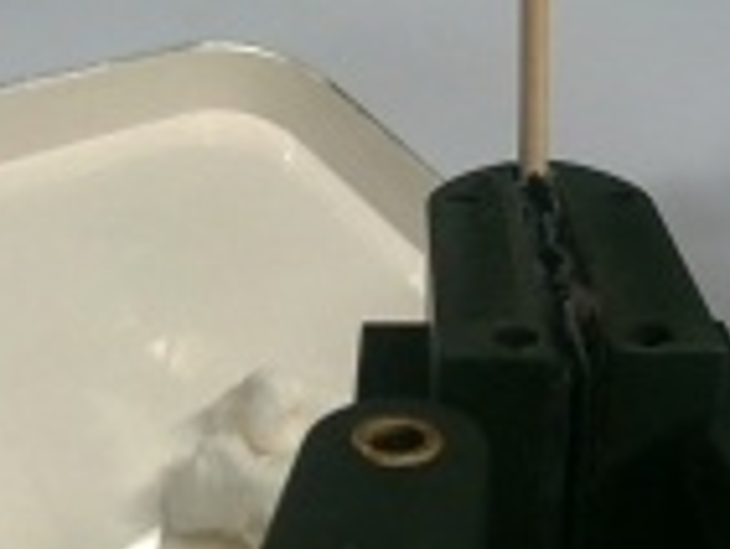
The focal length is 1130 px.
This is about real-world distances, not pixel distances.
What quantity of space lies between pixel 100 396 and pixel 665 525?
171mm

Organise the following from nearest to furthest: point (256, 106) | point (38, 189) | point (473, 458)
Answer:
1. point (473, 458)
2. point (38, 189)
3. point (256, 106)

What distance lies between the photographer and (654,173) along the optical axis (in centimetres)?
36.0

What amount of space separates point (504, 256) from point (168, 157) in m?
0.212

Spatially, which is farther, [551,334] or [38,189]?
[38,189]

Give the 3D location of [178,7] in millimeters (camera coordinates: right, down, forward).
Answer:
(-57, -83, 350)

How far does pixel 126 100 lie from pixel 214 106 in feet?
0.089

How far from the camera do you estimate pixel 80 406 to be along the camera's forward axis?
0.231 m

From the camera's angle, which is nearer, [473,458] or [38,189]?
[473,458]

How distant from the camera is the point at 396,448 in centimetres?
7.5

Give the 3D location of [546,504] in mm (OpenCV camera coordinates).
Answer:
(13, 16, 80)

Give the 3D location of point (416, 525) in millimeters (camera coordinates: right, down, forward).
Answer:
(3, 15, 66)

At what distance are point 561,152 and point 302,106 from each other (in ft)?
0.301

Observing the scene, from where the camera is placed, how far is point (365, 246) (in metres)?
0.291

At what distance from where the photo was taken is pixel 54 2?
0.332m

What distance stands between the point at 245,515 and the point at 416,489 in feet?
0.469

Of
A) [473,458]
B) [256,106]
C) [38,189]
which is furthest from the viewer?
[256,106]

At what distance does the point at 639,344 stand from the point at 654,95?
1.099 feet

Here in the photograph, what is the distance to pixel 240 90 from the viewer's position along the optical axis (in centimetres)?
31.1

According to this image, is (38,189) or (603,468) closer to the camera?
(603,468)

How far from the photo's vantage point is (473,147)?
341 mm

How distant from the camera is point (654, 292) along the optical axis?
0.279ft

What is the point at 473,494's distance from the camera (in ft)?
0.225
